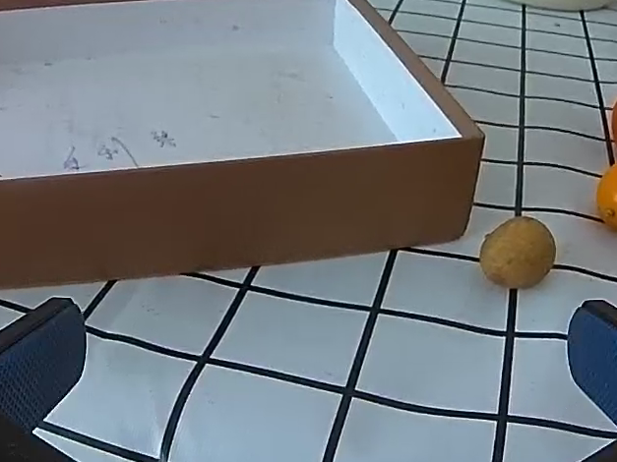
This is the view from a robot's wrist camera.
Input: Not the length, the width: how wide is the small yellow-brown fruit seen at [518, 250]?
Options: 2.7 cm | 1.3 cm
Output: 2.7 cm
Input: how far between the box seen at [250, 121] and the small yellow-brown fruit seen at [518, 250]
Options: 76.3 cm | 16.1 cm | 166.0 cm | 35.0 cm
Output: 16.1 cm
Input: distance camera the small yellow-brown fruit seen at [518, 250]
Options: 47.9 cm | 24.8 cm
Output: 24.8 cm
